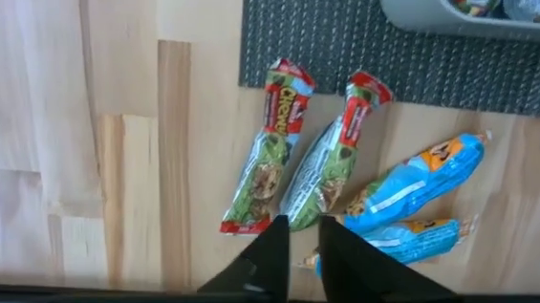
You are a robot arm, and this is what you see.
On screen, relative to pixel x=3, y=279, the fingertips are higher.
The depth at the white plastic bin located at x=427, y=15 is 15.3cm.
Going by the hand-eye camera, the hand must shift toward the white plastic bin up.
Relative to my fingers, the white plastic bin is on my right.
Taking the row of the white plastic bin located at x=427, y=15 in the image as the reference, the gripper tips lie below it.
